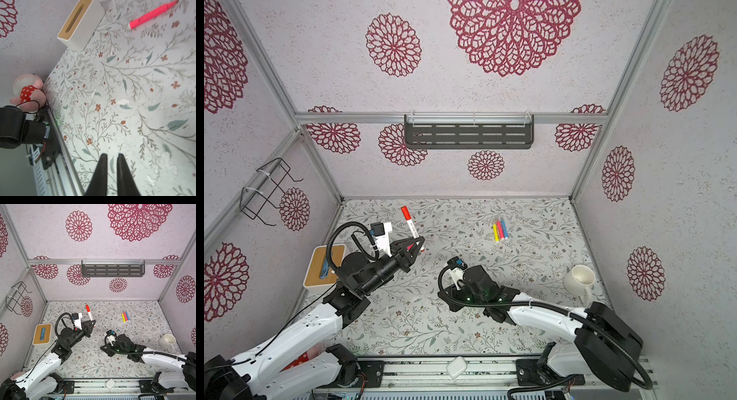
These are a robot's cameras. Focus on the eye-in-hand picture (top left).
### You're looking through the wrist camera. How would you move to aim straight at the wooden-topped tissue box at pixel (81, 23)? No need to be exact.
Just 10 cm left and 12 cm up.

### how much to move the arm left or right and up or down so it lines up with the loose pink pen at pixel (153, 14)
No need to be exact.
10 cm right and 13 cm up in the gripper frame.

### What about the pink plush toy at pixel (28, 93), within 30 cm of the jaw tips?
no

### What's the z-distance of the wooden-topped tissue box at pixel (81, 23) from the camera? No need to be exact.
Approximately 38 cm.

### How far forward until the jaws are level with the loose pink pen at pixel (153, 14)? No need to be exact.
I'd say 27 cm.

